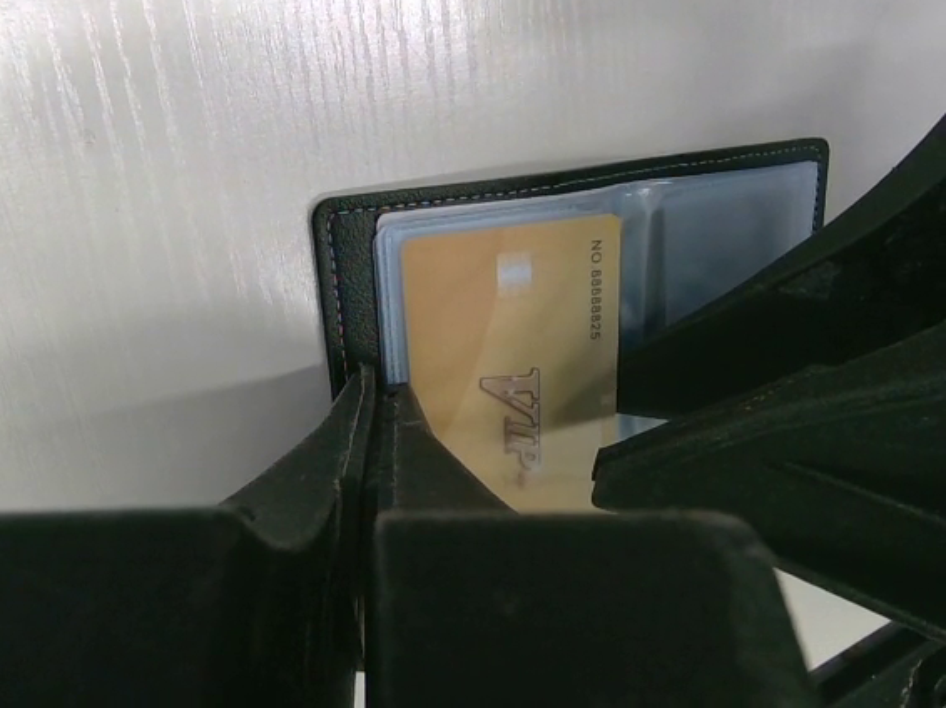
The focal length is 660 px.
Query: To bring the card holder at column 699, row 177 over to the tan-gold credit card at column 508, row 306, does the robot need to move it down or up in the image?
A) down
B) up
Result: A
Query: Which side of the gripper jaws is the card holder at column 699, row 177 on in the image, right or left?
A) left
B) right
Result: B
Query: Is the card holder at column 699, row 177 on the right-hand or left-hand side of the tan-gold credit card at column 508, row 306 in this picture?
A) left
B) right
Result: B
